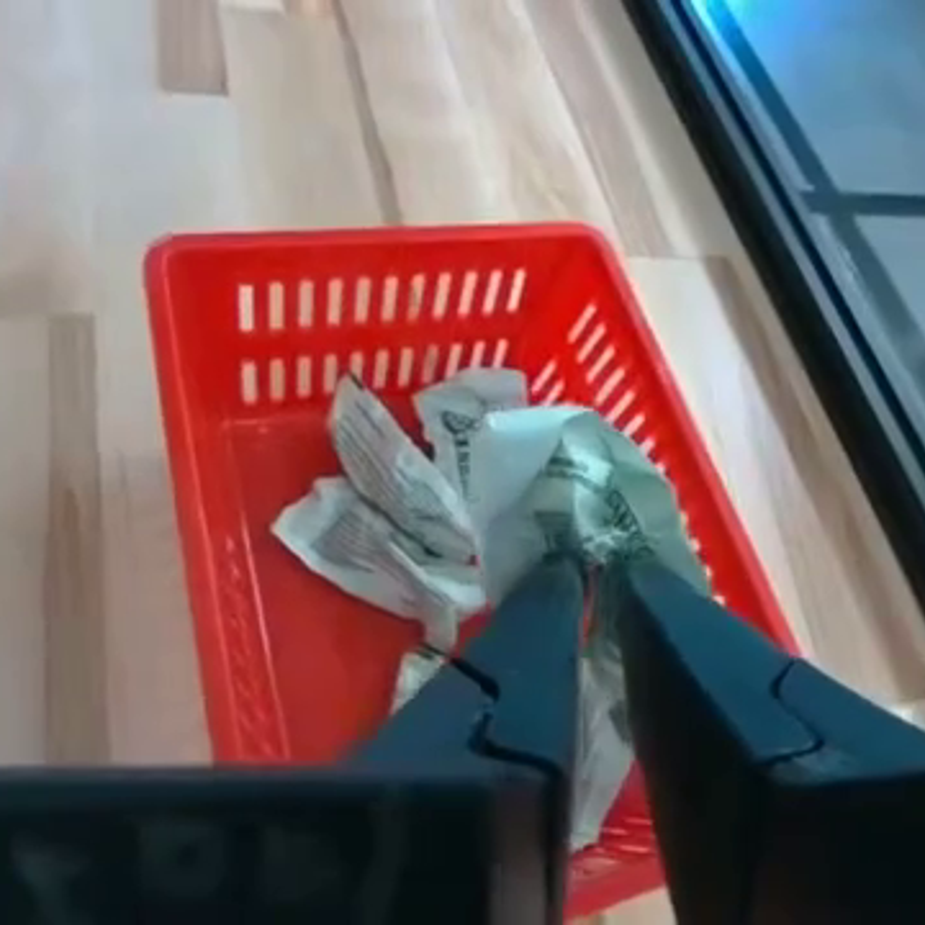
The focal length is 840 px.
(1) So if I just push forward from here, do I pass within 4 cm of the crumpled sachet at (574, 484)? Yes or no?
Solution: yes
